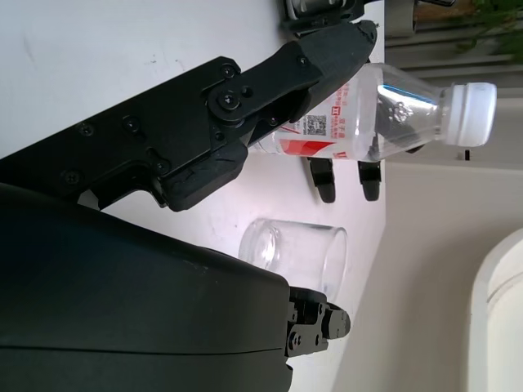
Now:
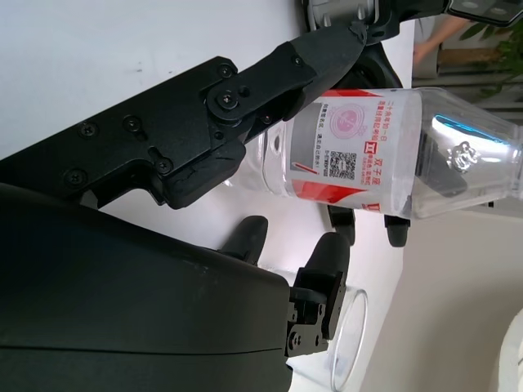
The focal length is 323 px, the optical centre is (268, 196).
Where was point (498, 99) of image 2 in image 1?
[473, 53]
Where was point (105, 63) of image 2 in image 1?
[127, 57]
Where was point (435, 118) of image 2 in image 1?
[380, 86]
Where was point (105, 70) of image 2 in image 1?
[128, 63]
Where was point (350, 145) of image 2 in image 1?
[321, 110]
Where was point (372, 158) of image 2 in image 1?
[337, 118]
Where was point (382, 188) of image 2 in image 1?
[347, 140]
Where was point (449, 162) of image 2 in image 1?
[390, 117]
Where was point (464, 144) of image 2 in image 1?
[400, 104]
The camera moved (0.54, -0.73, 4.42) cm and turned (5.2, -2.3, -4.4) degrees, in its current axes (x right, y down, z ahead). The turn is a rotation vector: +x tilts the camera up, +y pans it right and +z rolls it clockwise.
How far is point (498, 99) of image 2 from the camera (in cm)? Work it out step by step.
Same point in image 1: (473, 53)
Lens distortion: small
Without the rotation = (473, 53) rotated by (-5.2, 2.3, 4.4) degrees = (494, 100)
Parallax in x = 494 - 498 = -4 px, too small to triangulate
Depth ~ 163.9 cm
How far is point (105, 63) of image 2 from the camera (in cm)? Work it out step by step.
Same point in image 1: (127, 57)
Lens distortion: small
Without the rotation = (127, 57) rotated by (-5.2, 2.3, 4.4) degrees = (156, 83)
Parallax in x = 156 - 105 = 51 px
Pixels from centre = 156 - 268 = -112 px
Depth = (focal length * move right - pixels from centre * move ahead) / parallax = (323 * 0.54 - (-112) * 4.42) / 51 = (174.42 - (-495.04)) / 51 = 669.46 / 51 = 13.1 cm
